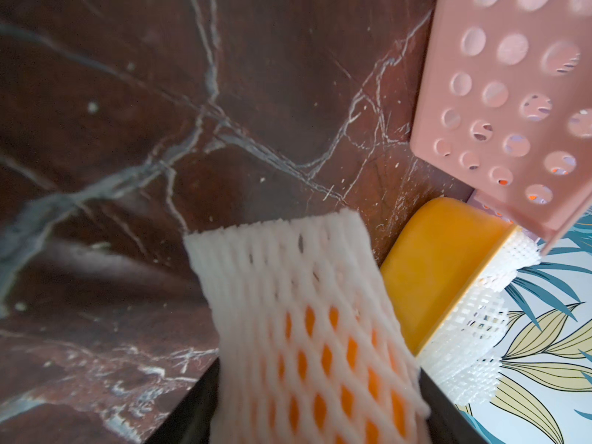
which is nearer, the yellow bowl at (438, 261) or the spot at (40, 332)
the spot at (40, 332)
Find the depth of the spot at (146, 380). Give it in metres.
0.12 m
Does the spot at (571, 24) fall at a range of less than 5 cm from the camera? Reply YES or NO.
NO
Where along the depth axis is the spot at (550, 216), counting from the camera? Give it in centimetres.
9 cm
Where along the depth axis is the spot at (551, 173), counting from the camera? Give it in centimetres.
9 cm
